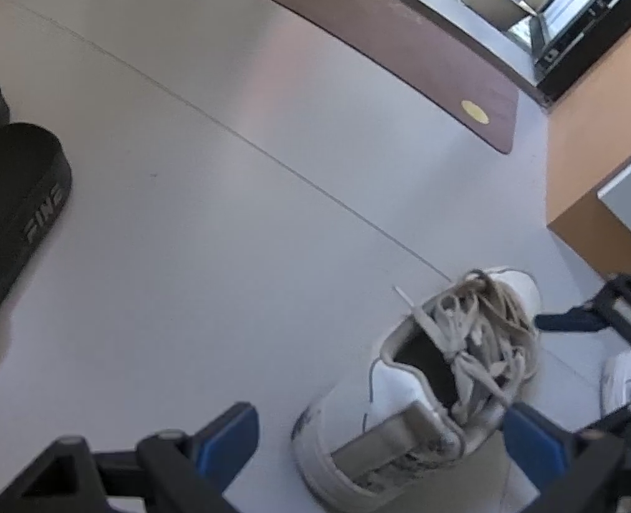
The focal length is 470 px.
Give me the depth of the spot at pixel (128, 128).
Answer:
About 0.387 m from the camera.
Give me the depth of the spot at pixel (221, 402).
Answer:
About 0.288 m from the camera.
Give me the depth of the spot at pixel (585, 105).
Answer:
About 0.730 m from the camera.
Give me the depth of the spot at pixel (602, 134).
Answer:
About 0.595 m from the camera.
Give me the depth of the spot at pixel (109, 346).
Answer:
About 0.277 m from the camera.
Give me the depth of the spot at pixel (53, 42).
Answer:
About 0.412 m from the camera.
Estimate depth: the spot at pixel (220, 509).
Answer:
Its depth is about 0.067 m.
